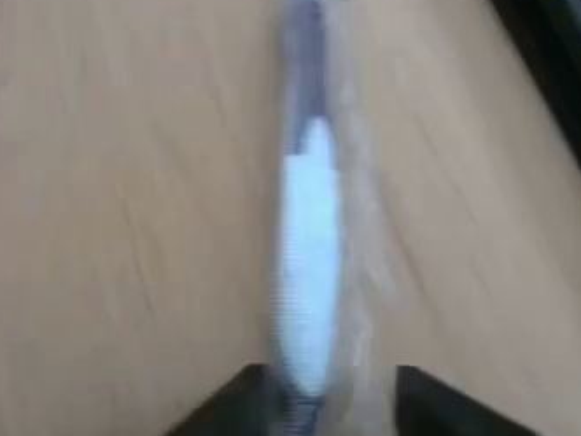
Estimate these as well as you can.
State the up/down offset of the toothbrush from the gripper's pointing line in the tool frame. Report lengths in centimetres. -> 2.5 centimeters up
sideways move needed to align with the toothbrush? Report lengths in centimetres. -> 0.4 centimeters to the left
